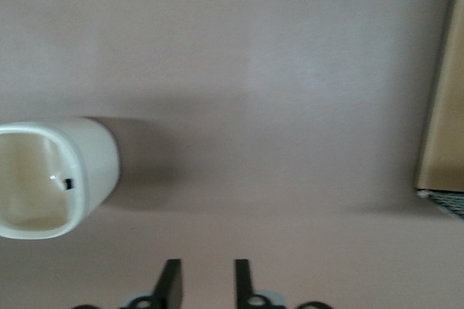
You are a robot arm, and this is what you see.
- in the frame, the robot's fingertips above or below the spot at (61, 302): above
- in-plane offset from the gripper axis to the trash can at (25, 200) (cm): left by 24.0; down by 2.6
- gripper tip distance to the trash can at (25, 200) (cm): 32.9
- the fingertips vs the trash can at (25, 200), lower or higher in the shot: lower
